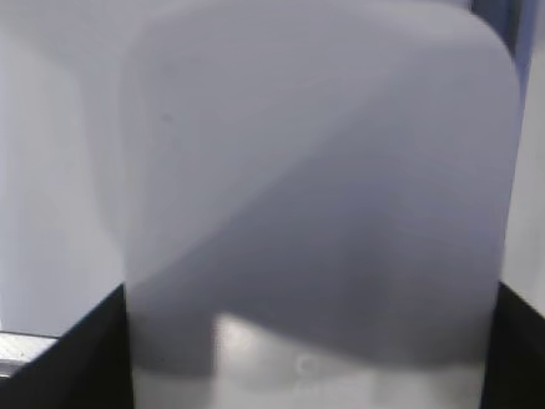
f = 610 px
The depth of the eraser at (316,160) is 3.7 inches.
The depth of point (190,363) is 4.1 inches.
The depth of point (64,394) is 3.2 inches.
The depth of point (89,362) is 3.5 inches.
